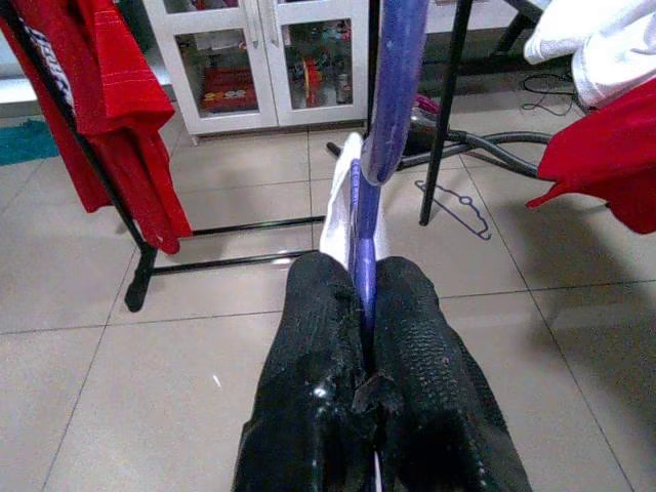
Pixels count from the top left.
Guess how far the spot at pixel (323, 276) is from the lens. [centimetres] 7.9 centimetres
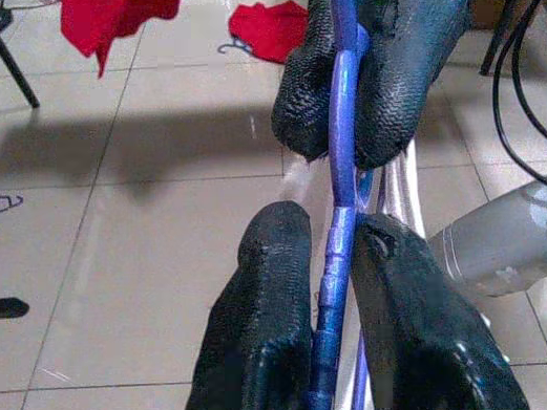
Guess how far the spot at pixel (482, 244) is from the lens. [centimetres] 40.4 centimetres
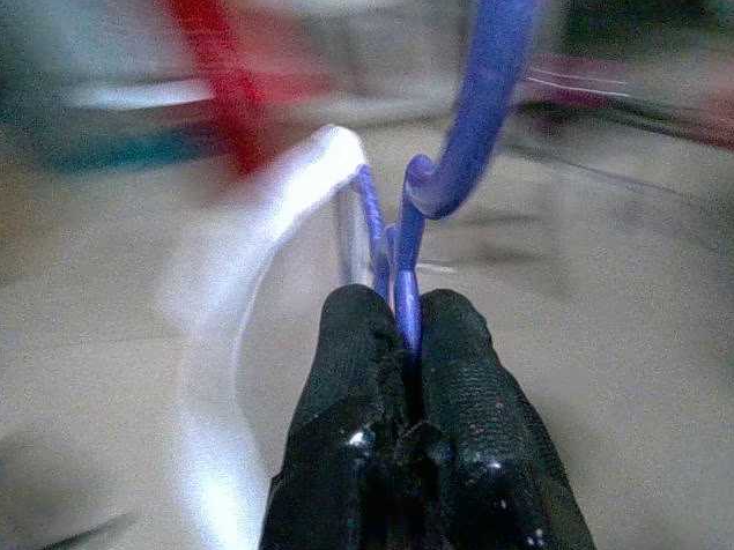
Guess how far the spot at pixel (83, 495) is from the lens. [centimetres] 88.3 centimetres
